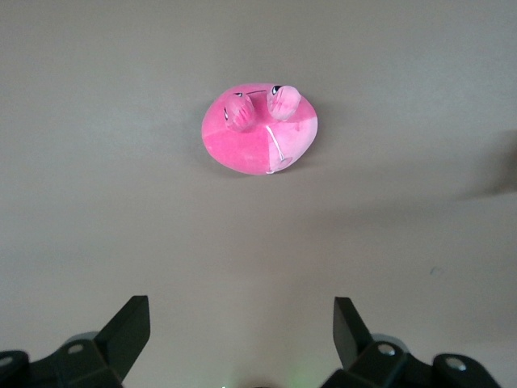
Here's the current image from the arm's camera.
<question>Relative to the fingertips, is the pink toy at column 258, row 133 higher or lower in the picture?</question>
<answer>higher</answer>
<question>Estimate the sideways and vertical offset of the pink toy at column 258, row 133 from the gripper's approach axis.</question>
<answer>right: 0.7 centimetres / up: 12.9 centimetres</answer>
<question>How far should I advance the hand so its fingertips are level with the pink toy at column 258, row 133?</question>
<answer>30.6 centimetres</answer>
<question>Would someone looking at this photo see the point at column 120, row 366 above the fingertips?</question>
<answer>no</answer>
